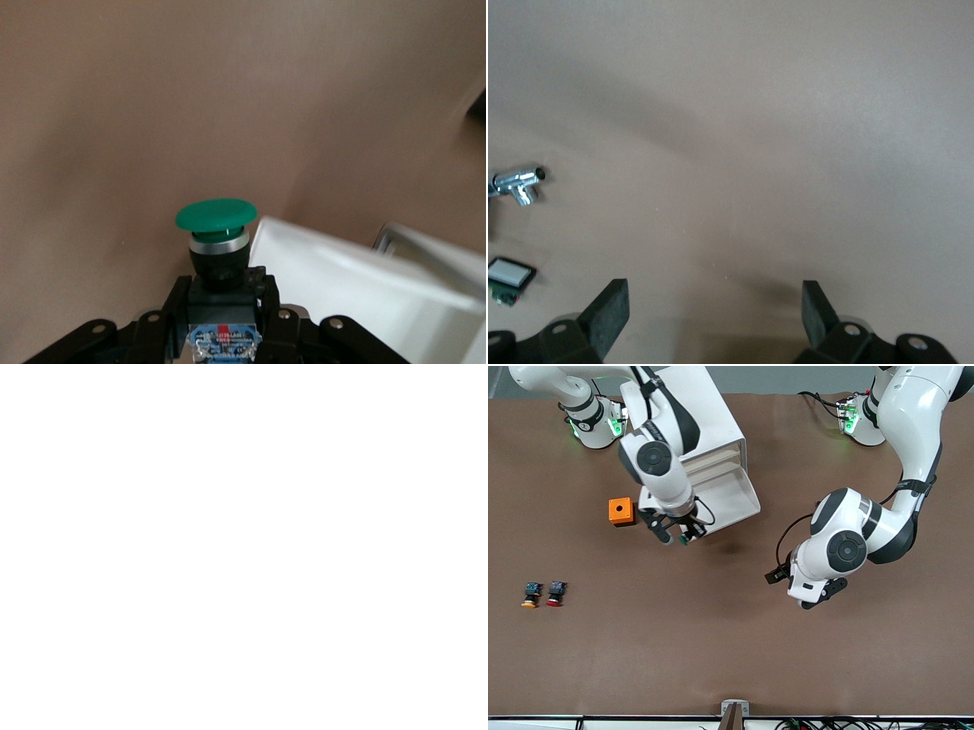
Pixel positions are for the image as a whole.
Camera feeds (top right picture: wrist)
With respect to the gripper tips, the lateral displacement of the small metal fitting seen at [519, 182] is 21.5 centimetres left.
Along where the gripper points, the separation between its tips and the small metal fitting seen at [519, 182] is 14.6 centimetres.
